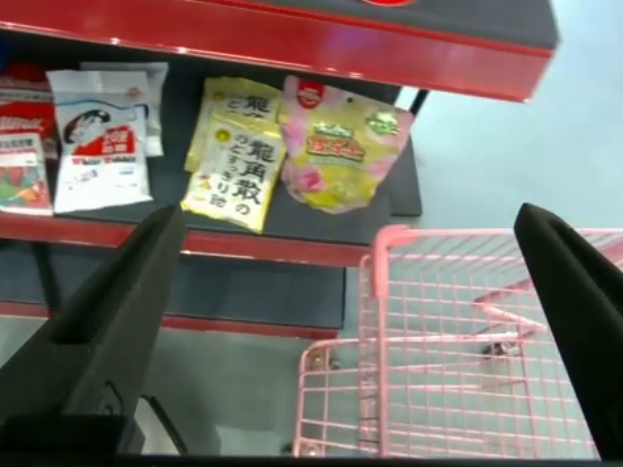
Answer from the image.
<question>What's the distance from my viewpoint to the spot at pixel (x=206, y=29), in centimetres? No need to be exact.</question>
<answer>approximately 31 centimeters</answer>
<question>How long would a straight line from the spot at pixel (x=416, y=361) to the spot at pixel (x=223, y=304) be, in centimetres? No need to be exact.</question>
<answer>approximately 49 centimeters</answer>
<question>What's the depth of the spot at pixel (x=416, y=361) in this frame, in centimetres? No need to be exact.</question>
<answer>approximately 107 centimeters</answer>
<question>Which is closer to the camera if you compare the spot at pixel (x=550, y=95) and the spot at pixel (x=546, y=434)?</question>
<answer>the spot at pixel (x=546, y=434)</answer>
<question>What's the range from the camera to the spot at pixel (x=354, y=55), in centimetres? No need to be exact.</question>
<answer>approximately 32 centimeters</answer>
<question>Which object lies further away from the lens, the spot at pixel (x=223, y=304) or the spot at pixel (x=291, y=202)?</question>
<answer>the spot at pixel (x=223, y=304)</answer>
